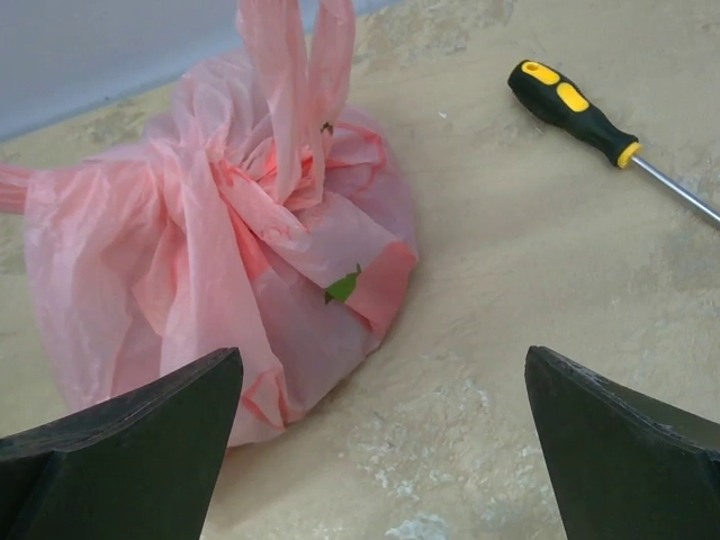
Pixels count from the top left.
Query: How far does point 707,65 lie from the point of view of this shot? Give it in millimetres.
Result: Approximately 311 millimetres.
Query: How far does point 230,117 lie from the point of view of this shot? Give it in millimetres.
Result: Approximately 247 millimetres.
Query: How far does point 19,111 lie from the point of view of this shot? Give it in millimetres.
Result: Approximately 550 millimetres.
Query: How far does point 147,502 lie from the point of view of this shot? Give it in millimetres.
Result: Approximately 91 millimetres.
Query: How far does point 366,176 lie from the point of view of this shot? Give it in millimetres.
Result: Approximately 280 millimetres.
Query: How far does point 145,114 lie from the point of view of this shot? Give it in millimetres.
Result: Approximately 483 millimetres.
